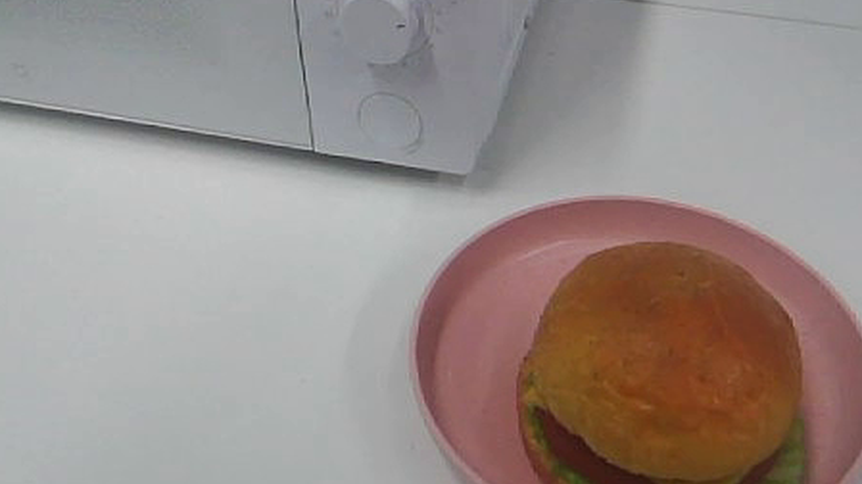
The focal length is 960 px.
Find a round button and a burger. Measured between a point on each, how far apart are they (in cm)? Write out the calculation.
Round button: pixel (392, 121), depth ≈ 51.6 cm
Burger: pixel (661, 377), depth ≈ 33.9 cm
Gap in the image plane ≈ 17.0 cm
Depth gap = 51.6 − 33.9 = 17.7 cm
Total distance = √(gap in the image plane² + depth gap²) = √(17.0² + 17.7²) = 24.5 cm
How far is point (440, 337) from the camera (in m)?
0.444
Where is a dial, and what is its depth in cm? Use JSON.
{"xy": [383, 18], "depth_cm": 45.0}
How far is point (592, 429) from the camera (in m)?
0.354
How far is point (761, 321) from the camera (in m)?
0.354
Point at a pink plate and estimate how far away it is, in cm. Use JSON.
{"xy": [486, 296], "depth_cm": 47.1}
